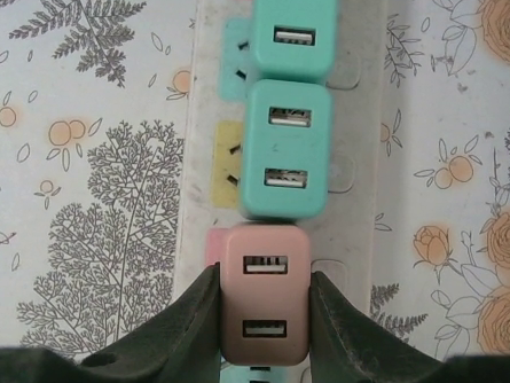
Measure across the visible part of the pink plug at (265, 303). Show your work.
Actual span ≈ 3.9 cm
Edge pixels: (265, 225), (265, 365)
Apparent span = 365 − 225 = 140 px
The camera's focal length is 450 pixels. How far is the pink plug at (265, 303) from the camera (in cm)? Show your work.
Distance from the camera = focal length × actual span / apparent span = 450 × 3.9 / 140 = 12.5 cm
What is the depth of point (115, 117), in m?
0.20
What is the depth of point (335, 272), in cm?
17.4
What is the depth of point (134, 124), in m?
0.20
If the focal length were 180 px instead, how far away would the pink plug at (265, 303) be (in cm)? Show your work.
Distance from the camera = focal length × actual span / apparent span = 180 × 3.9 / 140 = 5.0 cm
